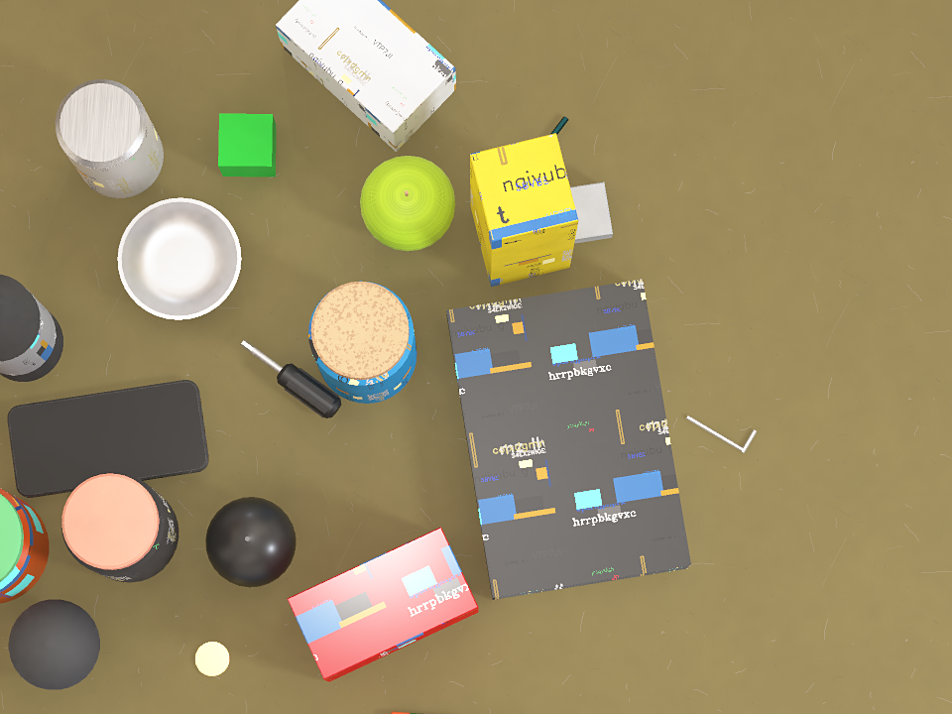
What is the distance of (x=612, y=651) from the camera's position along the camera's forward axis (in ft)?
6.965

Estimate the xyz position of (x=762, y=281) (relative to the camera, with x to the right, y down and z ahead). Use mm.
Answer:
(218, -58, 2161)

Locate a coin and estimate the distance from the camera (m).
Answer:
(212,658), 2.120 m

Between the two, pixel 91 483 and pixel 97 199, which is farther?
pixel 97 199

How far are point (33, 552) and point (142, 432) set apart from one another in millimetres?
136

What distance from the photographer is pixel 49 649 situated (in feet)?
6.750

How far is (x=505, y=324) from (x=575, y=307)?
0.178 ft

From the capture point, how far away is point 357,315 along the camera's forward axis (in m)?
2.021

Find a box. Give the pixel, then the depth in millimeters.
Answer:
(369, 62), 2112 millimeters

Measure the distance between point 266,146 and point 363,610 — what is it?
1.179 ft

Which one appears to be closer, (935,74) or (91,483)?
(91,483)

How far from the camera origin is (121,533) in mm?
2008

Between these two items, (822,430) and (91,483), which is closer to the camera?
(91,483)

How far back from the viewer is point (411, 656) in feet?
6.963

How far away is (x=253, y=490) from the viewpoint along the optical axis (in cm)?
213.9

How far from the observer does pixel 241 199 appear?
2.169 m

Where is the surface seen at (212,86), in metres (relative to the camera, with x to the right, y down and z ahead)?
(-0.202, -0.207, 2.181)

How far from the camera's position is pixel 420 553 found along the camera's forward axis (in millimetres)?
2055

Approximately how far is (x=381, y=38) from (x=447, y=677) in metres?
0.479
